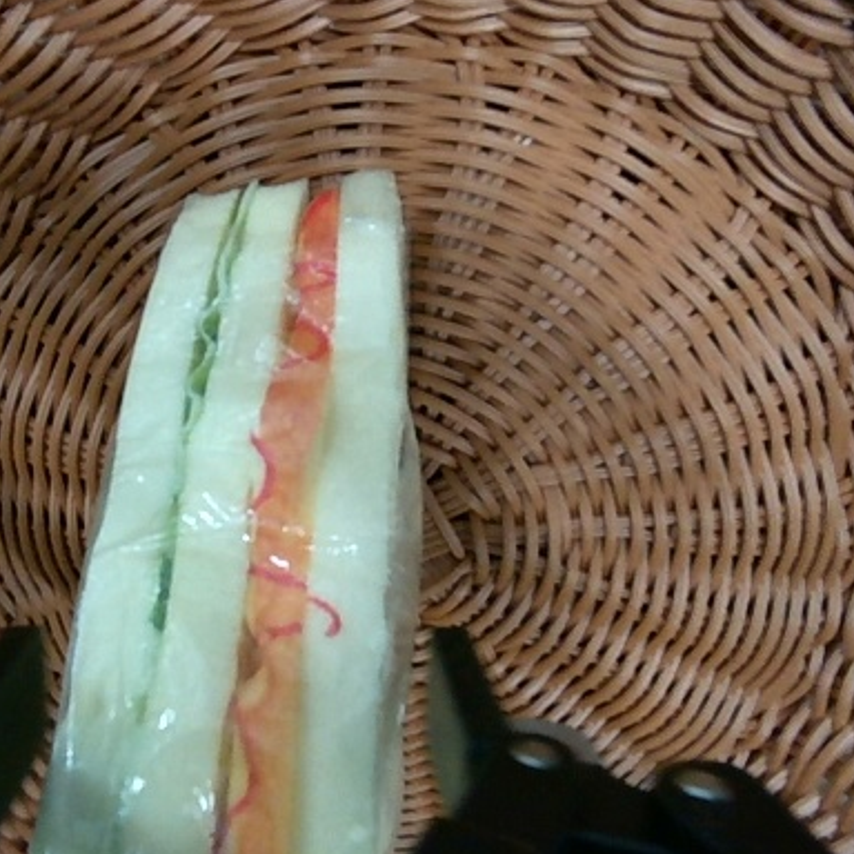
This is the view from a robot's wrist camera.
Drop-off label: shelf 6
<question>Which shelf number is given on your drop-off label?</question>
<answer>The drop-off label gives shelf 6.</answer>
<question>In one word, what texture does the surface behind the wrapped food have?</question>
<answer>Woven</answer>
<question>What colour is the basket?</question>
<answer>Light brown</answer>
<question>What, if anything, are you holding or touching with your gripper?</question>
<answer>Possibly the wrapped sandwich</answer>
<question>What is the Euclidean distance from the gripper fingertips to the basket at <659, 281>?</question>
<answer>Around 0.115 m.</answer>
